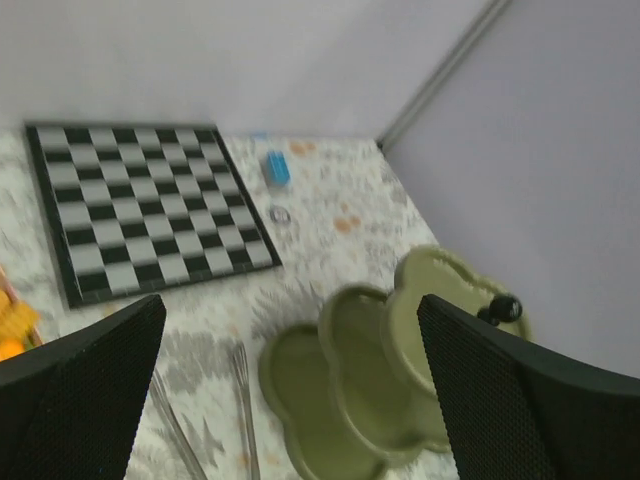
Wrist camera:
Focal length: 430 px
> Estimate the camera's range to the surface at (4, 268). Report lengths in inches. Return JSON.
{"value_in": 19.9}
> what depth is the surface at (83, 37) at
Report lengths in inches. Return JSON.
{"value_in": 21.8}
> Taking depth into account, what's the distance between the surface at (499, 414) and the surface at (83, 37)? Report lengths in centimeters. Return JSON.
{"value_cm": 65.5}
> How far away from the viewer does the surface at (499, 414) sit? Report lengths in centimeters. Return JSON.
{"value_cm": 9.3}
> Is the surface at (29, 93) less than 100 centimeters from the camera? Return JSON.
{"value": true}
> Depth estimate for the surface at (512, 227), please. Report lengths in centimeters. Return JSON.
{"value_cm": 92.6}
